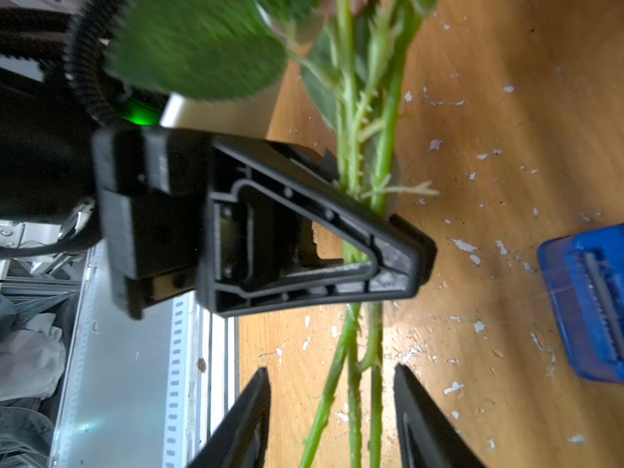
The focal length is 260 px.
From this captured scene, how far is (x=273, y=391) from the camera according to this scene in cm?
23.5

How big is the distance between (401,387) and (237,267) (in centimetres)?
7.0

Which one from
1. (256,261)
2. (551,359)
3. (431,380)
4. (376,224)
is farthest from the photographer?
(431,380)

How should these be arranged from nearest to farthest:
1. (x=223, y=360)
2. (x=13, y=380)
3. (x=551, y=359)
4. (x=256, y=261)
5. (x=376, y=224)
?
(x=376, y=224) → (x=256, y=261) → (x=551, y=359) → (x=223, y=360) → (x=13, y=380)

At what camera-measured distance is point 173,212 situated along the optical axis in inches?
3.80

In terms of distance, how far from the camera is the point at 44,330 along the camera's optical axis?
0.795 metres

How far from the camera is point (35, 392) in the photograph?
0.726 meters

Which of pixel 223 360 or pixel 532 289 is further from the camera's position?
pixel 223 360

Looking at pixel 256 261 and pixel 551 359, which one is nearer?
pixel 256 261

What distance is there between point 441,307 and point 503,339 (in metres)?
0.034

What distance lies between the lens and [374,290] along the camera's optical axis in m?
0.085

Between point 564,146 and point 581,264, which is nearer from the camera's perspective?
point 581,264

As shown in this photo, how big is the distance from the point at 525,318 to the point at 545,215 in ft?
0.176

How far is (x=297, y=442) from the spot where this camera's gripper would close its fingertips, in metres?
0.155

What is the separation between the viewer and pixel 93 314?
1.896 feet

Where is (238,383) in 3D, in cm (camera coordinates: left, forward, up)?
(7.3, 27.0, -14.1)

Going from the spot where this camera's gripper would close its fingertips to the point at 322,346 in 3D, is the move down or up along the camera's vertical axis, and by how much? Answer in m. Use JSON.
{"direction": "down", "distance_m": 0.035}

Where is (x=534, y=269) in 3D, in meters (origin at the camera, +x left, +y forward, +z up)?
(-0.122, 0.138, -0.018)

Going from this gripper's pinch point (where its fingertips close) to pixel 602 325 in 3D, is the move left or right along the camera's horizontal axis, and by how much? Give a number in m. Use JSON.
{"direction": "right", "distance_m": 0.090}

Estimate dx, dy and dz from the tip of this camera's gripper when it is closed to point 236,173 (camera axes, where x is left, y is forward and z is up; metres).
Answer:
(0.032, 0.002, 0.071)

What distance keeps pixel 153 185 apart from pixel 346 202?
65mm

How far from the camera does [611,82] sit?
0.432 ft

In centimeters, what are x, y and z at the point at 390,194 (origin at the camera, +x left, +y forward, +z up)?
(-2.6, 8.3, 1.2)

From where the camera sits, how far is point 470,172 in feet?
0.549

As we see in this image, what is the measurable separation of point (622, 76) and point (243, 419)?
22.7cm

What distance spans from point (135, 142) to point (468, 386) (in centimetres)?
19.3

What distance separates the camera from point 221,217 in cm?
9.8
